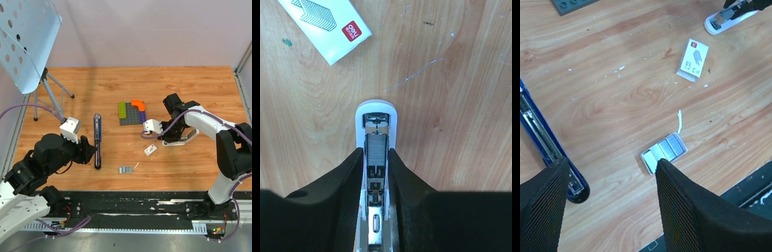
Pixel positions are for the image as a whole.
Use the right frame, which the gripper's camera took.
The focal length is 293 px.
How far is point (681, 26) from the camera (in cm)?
43.5
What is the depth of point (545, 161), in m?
0.33
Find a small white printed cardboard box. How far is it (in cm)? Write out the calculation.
Position in the image: (694, 59)
Edges: (682, 56), (704, 64)
Apparent size = √((704 − 682)² + (64 − 56)²) = 23 px
Physical size ≈ 3.3 cm
Depth = focal length × physical size ÷ apparent size = 293 × 3.3 ÷ 23 = 42.0 cm
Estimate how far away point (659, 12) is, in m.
0.43
